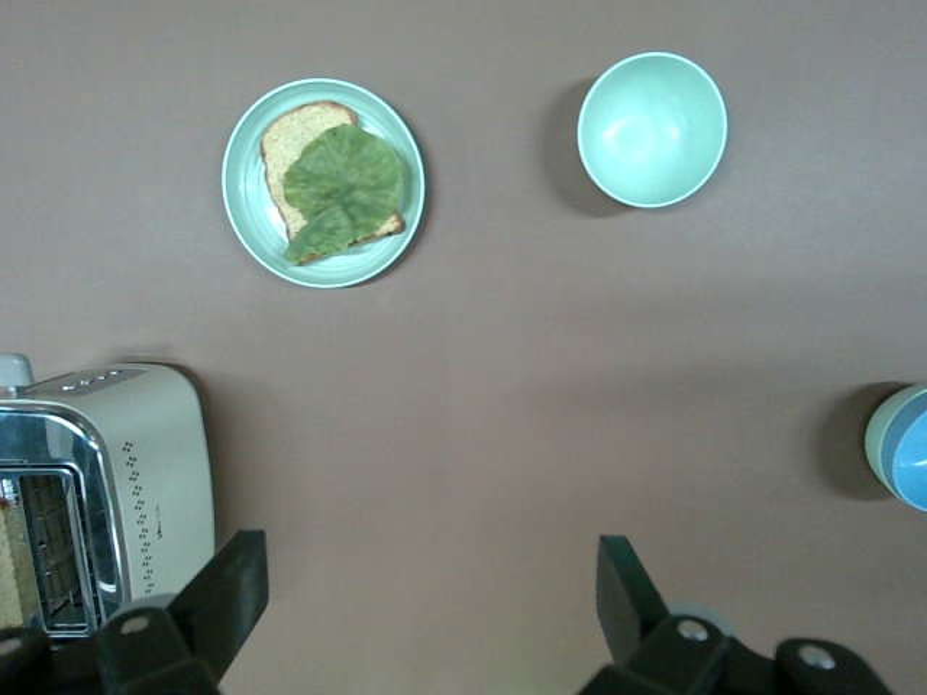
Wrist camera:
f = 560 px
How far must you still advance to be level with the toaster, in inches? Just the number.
11.0
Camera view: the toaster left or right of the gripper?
left
